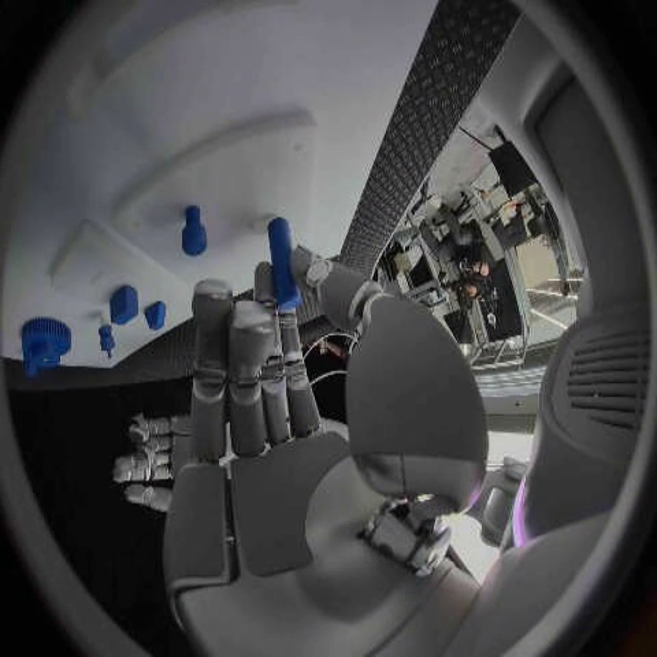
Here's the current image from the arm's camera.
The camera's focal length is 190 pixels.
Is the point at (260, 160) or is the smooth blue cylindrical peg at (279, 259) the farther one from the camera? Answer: The smooth blue cylindrical peg at (279, 259) is deeper.
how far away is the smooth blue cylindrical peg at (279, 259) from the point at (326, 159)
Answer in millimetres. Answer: Around 60 millimetres.
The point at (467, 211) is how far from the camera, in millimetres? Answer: Maybe 1903 millimetres.
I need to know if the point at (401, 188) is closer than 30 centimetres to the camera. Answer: yep
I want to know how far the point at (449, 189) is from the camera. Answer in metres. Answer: Looks like 1.662 metres.
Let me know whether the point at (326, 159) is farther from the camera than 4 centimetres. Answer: yep
